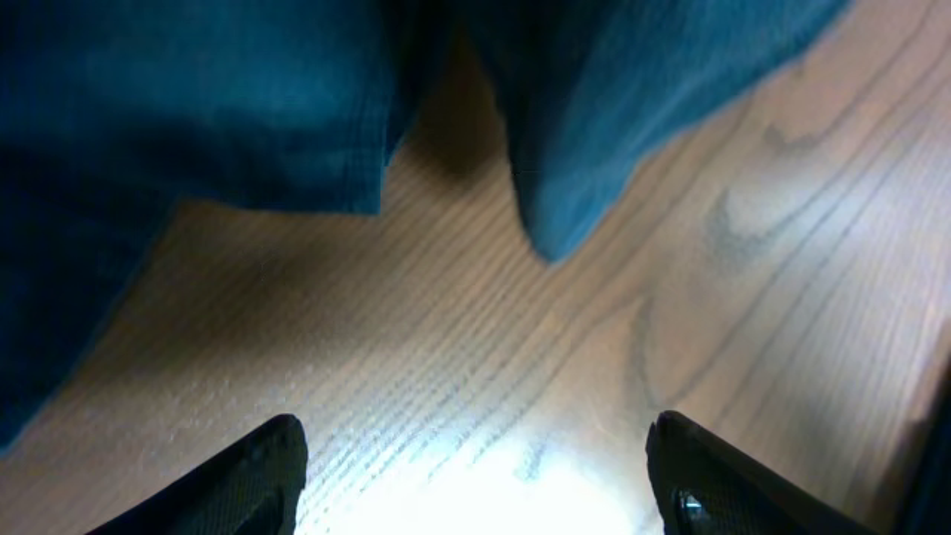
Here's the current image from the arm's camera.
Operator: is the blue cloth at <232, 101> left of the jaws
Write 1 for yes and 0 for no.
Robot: 1
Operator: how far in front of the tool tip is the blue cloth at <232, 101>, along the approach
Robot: 9.9 centimeters
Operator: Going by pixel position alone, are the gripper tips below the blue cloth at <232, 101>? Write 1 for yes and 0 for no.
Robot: 1
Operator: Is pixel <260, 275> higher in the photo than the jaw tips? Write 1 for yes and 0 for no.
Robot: 1
